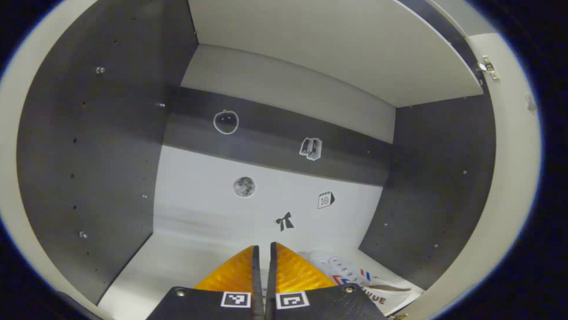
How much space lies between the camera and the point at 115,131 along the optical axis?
0.126m

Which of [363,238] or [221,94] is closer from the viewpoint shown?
[221,94]

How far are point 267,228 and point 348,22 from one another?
0.433m

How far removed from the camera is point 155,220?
27.9 centimetres

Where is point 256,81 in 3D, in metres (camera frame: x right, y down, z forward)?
(-0.046, -0.160, 0.304)

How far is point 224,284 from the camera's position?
0.080m

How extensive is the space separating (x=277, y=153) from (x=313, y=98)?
0.143 metres

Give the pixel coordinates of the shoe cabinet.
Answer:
[89,130]

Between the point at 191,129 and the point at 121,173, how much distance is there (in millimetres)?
150

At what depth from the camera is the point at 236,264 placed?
10.4 cm

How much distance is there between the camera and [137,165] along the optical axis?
19.5 centimetres

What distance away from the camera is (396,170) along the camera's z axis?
0.408m

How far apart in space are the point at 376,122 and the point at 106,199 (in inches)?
20.37

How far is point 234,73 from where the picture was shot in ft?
0.952

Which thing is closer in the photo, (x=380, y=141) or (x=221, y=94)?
(x=221, y=94)

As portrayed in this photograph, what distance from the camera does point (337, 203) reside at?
1.289 feet

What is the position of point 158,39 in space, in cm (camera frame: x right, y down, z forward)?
(-14.2, -16.0, 13.5)

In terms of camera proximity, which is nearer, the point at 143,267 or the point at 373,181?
the point at 143,267
